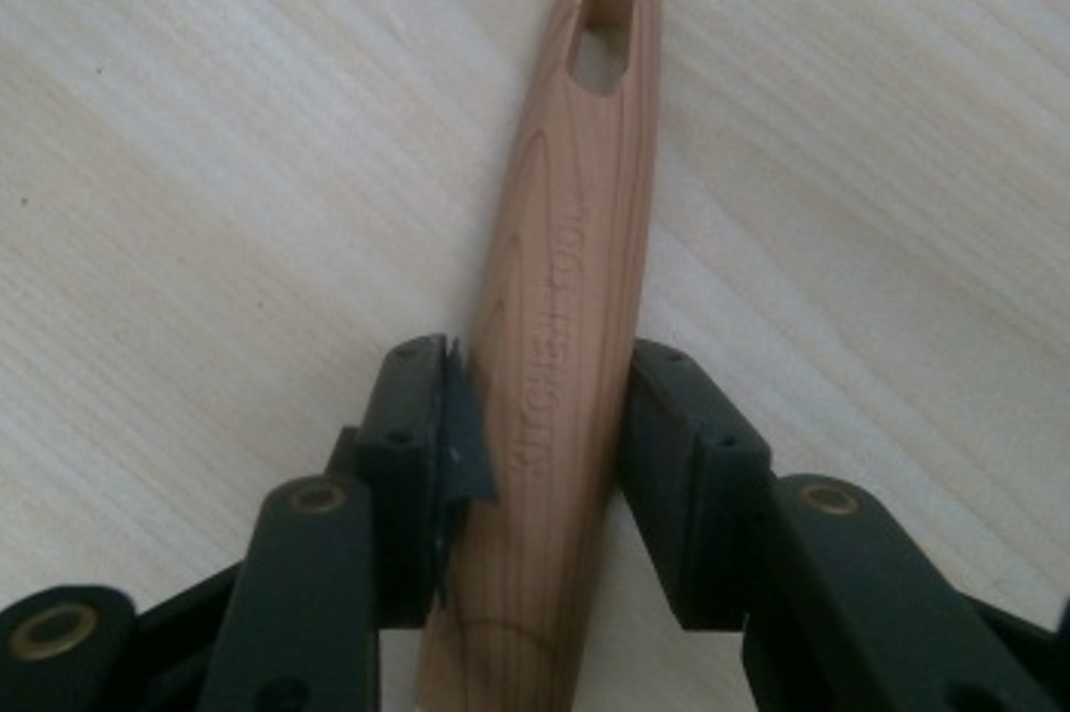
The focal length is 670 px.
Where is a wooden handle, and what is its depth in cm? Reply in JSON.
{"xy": [564, 276], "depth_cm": 8.6}
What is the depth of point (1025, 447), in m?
0.118
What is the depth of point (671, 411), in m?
0.078
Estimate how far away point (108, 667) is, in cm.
5.1
